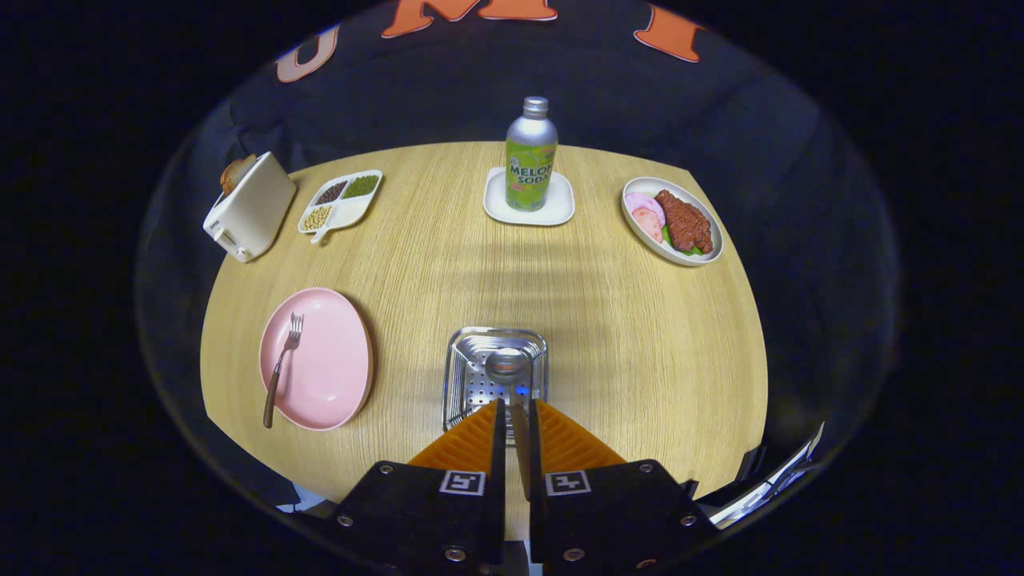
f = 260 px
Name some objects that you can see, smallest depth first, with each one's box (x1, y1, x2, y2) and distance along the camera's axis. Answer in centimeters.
green soda bottle: [506, 96, 558, 211]; 24.0 cm
pink plate: [259, 287, 373, 430]; 24.7 cm
brown meat patty: [655, 190, 713, 254]; 33.8 cm
white divided dish: [298, 170, 382, 244]; 35.4 cm
white divided dish: [483, 166, 575, 226]; 38.0 cm
white divided dish: [620, 177, 725, 266]; 39.3 cm

